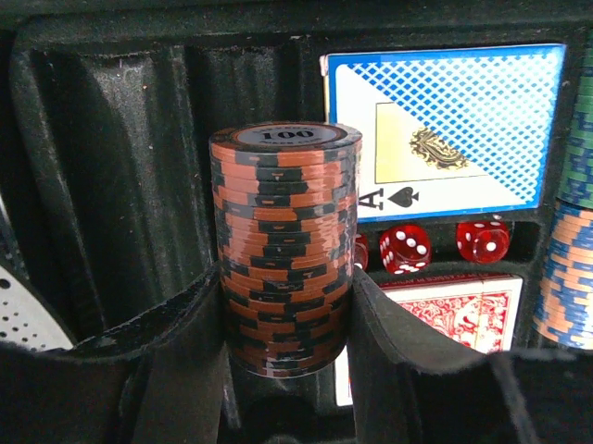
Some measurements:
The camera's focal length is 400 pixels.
the blue deck @ (x=464, y=121) distance from lens - 15cm
the spot at (x=18, y=290) distance from lens - 12cm
the red deck @ (x=464, y=310) distance from lens - 19cm
the spot at (x=356, y=52) distance from lens - 14cm
the spot at (x=520, y=176) distance from lens - 16cm
the spot at (x=62, y=284) distance from lens - 15cm
range offset the spot at (x=553, y=203) behind the spot at (x=43, y=36) - 5cm
the spot at (x=79, y=39) range from camera - 12cm
